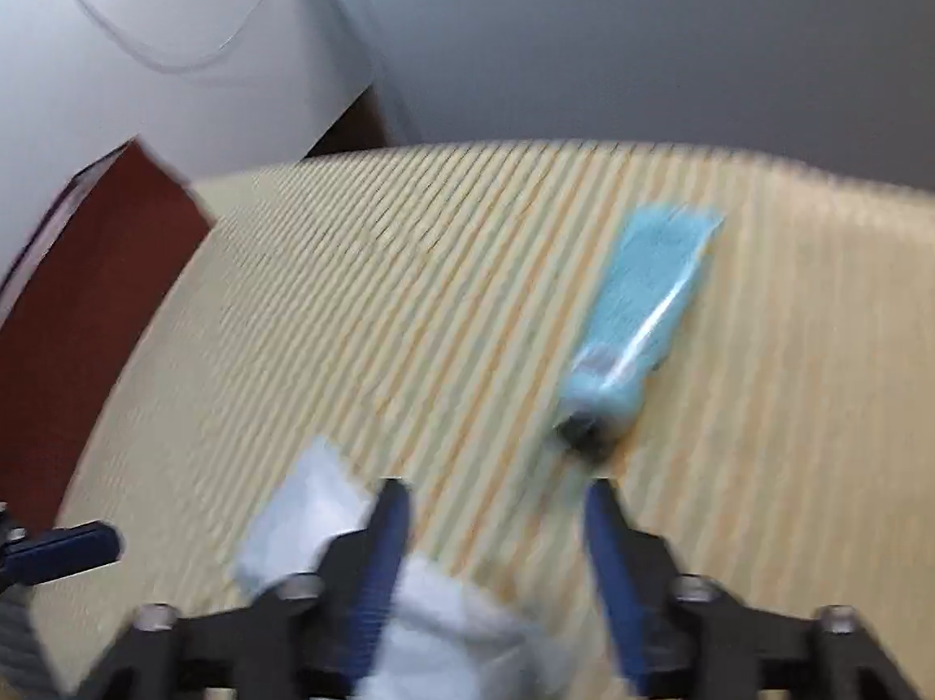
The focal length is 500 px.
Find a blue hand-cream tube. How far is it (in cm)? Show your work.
Location: (653, 270)
Endpoints: (592, 310), (671, 343)
Size in pixels = √((671 − 592)² + (343 − 310)²) = 86 px
Actual size ≈ 2.7 cm
Distance = focal length × actual size / size in pixels = 500 × 2.7 / 86 = 15.7 cm
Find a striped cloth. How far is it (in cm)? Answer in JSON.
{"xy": [893, 413], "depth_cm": 12.1}
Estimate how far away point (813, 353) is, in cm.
14.1
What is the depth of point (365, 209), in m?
0.264
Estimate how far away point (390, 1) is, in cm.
51.6
